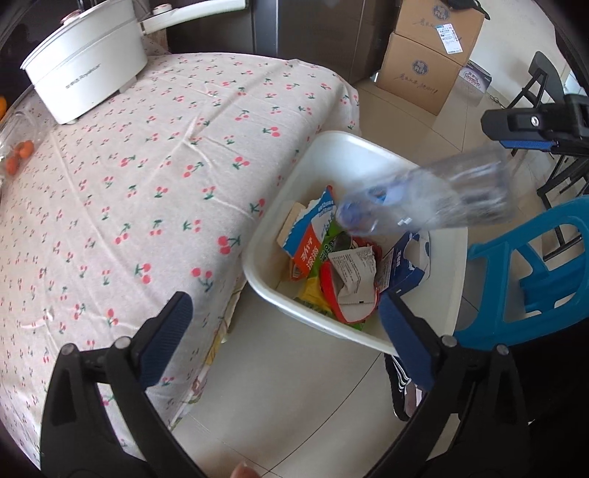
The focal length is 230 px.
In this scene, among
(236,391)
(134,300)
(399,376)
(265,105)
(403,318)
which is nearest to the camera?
(403,318)

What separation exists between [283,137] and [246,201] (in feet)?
0.229

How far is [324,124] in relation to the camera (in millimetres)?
237

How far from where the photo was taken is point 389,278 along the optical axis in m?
0.320

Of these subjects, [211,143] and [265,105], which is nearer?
[211,143]

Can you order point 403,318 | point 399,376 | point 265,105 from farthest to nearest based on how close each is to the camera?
point 399,376
point 265,105
point 403,318

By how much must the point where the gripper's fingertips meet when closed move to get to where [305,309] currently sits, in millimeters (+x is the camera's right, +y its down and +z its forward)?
(16, 27, 41)

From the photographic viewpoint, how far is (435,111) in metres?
0.752

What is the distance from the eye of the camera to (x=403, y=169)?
0.255 m

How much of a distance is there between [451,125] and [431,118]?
12.7 cm

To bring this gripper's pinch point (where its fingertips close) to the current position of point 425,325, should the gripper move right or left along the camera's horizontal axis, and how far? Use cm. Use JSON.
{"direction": "right", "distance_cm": 5.6}

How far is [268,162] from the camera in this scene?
6.71 inches

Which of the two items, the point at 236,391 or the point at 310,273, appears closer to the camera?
the point at 310,273

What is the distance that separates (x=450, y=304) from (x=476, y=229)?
556 millimetres

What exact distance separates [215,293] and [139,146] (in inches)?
6.67

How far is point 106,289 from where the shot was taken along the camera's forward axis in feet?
0.406

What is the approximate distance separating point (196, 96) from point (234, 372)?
450mm

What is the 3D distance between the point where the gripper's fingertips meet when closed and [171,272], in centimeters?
7.3

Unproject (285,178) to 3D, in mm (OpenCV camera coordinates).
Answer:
(1, -44, 187)

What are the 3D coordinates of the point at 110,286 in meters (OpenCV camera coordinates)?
(-0.127, 0.040, 0.125)

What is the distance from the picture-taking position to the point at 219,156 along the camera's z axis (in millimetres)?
173

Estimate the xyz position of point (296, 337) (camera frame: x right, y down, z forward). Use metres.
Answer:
(0.023, 0.202, 0.397)

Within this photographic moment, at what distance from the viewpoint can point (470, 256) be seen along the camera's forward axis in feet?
1.524

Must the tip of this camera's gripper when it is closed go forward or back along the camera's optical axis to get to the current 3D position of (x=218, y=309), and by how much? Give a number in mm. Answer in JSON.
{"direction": "forward", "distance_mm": 38}

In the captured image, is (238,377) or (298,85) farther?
(238,377)

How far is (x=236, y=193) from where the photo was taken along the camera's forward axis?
0.513 feet

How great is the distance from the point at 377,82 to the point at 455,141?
431mm
